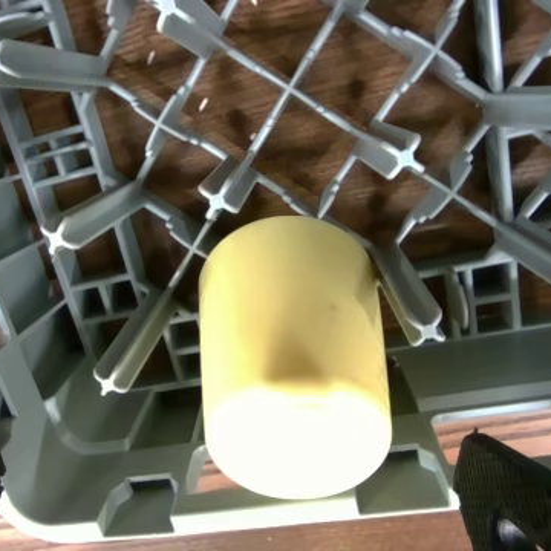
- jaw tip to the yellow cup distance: 0.053 m
